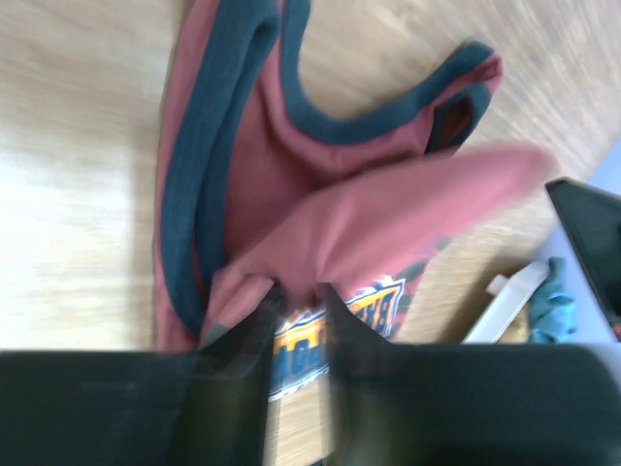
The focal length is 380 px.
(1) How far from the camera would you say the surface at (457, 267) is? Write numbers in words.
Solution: nineteen inches
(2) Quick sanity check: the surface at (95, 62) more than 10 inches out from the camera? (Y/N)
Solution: N
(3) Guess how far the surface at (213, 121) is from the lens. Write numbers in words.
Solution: seven inches
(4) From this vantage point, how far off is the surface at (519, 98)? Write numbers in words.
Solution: fourteen inches
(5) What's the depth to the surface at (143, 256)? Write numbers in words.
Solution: eight inches
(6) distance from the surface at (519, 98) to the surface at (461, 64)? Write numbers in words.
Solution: five inches
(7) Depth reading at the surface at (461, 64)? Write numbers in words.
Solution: ten inches
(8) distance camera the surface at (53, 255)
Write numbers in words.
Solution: seven inches
